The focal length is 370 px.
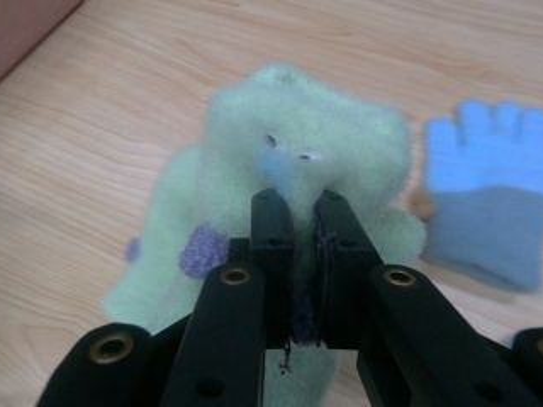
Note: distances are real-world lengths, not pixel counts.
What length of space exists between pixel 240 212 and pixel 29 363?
15.6 cm

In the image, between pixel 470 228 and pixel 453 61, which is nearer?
pixel 470 228

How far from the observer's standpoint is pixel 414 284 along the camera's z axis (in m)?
0.070

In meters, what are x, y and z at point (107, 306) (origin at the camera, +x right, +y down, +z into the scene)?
(-0.082, 0.052, 0.181)

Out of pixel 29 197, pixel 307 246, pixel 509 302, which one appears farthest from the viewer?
pixel 29 197

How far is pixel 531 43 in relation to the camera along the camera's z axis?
28.3cm

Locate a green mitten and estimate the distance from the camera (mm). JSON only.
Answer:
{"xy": [307, 144], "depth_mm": 111}

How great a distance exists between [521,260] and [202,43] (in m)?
0.258

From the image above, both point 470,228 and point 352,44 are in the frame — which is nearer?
point 470,228

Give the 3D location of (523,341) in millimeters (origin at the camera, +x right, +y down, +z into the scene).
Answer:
(39, 21, 58)

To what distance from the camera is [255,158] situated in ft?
0.369

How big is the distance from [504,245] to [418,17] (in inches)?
7.93

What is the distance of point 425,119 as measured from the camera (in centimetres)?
25.1

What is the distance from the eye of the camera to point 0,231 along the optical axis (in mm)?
215

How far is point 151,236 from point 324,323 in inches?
5.52

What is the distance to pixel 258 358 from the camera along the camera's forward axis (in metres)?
0.052

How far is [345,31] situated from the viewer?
293mm

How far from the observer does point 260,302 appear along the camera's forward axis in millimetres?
64
